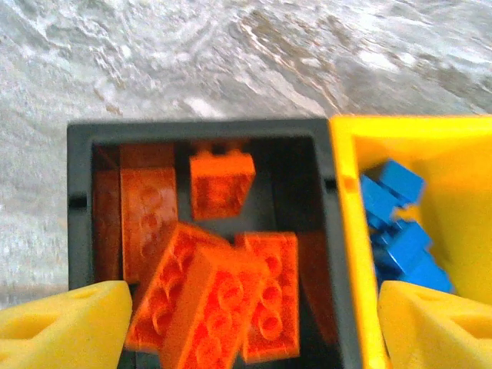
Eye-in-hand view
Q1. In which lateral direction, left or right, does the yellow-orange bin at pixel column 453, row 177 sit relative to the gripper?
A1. Right.

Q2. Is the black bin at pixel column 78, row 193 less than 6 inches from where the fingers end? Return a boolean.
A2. True

